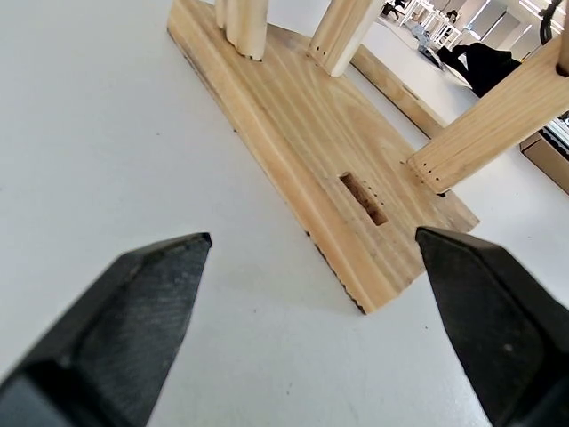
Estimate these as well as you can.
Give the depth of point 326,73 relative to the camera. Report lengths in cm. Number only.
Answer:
26.6
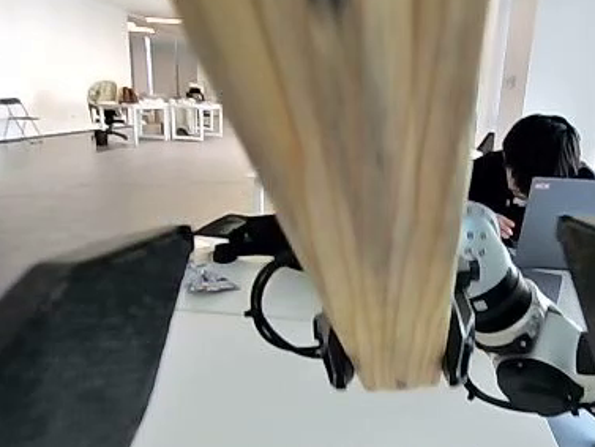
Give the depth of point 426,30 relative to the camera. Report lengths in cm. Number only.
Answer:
7.1
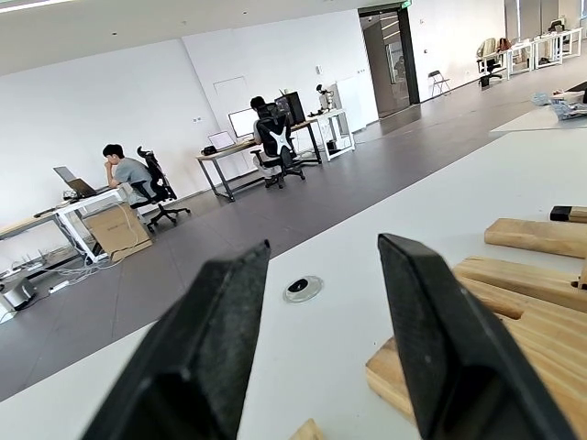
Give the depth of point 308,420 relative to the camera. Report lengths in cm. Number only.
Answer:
21.4
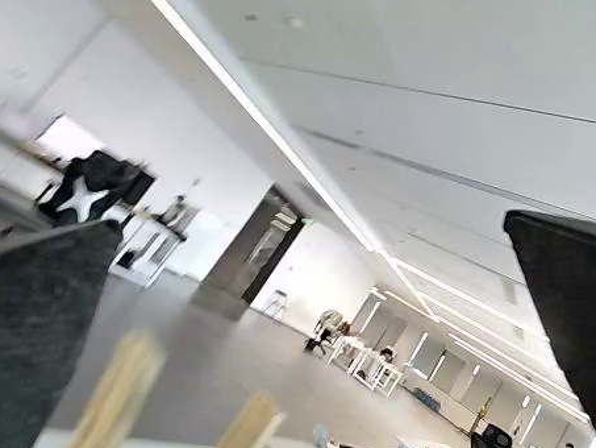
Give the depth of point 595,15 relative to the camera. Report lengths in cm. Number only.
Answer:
148.0
